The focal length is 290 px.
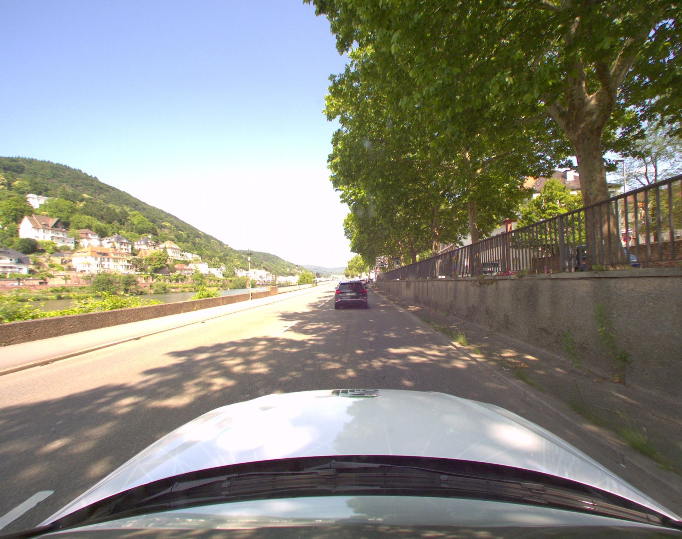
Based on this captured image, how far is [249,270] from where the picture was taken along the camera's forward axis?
2660 cm

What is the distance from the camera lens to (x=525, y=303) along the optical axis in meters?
5.72

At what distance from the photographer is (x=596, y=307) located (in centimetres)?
388

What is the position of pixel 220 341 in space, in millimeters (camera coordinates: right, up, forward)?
(-3220, -1915, 7797)

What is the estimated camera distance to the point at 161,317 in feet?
48.1

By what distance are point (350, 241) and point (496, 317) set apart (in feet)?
130

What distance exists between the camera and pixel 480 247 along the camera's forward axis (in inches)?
321

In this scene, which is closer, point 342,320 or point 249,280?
point 342,320

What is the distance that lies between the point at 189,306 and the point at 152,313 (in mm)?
2964

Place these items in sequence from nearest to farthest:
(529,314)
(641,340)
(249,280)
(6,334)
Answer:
(641,340) → (529,314) → (6,334) → (249,280)

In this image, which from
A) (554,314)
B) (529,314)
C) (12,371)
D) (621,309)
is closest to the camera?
(621,309)

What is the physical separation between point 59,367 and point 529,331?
9558 mm

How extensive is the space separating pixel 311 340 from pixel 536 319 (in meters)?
4.99

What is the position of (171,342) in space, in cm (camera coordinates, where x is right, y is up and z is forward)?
(-477, -203, 823)

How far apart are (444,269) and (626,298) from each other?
8.10 meters

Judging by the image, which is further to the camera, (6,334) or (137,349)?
(6,334)

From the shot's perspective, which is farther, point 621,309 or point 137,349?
point 137,349

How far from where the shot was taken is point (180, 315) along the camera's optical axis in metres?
15.4

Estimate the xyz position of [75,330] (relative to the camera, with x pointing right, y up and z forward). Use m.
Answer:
(-9.18, -2.10, 10.27)

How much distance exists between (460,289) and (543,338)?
14.0 ft

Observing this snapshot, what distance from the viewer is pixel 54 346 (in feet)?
26.5

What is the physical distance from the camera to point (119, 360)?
6411mm

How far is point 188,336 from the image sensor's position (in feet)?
29.3
